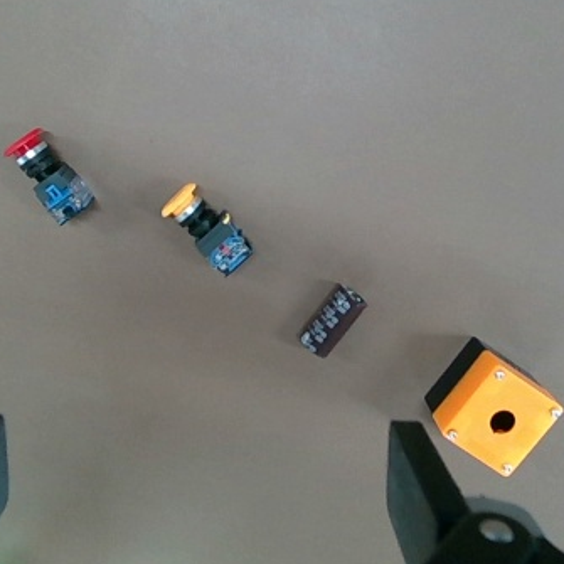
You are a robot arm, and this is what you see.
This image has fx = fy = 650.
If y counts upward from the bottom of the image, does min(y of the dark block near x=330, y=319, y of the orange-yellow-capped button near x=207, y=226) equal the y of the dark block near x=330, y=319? Yes.
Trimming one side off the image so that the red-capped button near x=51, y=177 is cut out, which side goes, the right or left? Left.
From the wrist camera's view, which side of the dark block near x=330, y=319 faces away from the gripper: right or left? Right.
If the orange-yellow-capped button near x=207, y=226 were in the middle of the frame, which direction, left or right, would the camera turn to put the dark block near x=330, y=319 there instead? Right.
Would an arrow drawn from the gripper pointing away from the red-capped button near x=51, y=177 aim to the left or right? Right.
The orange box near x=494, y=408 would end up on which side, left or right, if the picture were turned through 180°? Left.
